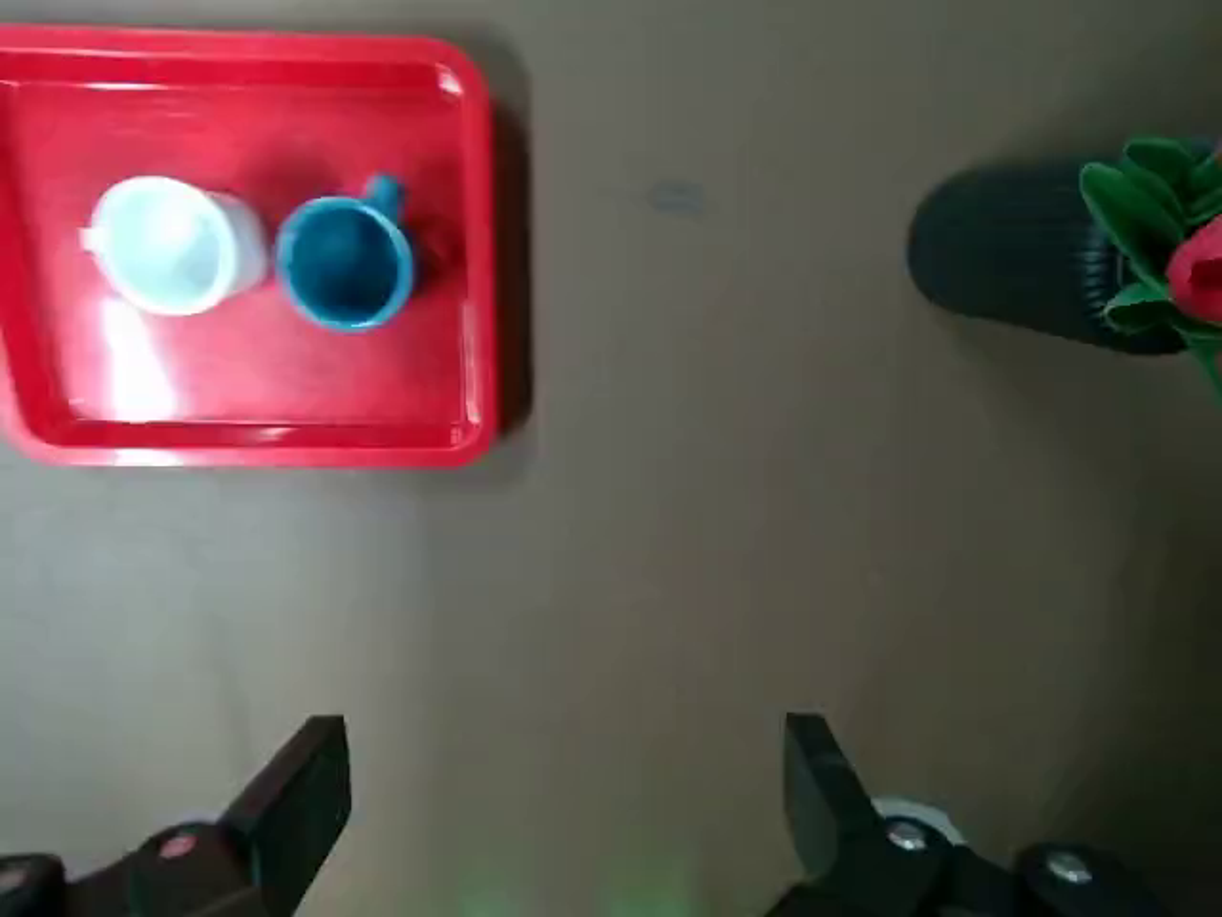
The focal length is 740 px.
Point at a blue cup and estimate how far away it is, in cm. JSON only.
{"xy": [346, 266], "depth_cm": 48.2}
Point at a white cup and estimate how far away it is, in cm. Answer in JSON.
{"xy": [176, 247], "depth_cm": 46.6}
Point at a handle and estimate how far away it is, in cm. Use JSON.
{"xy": [384, 191], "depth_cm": 43.2}
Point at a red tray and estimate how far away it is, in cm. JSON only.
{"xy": [273, 119], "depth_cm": 46.5}
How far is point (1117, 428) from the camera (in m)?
0.55
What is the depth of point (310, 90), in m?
0.46
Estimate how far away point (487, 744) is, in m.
0.61
